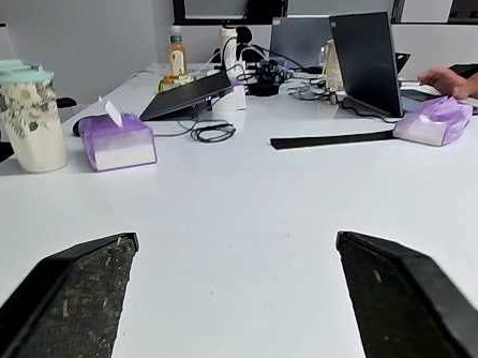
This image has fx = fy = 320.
[request] Do you know how wide the purple tissue box is (millimetres)? A rough figure will do. Return JSON.
[reply] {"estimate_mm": 104}
[request] What's the camera's distance to the black strip (millimetres)? A rough figure will do. Return JSON.
[reply] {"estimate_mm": 644}
[request] Is the small bottle nearer to the camera than the lidded patterned cup, or the other way round? Return JSON.
[reply] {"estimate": "lidded patterned cup"}
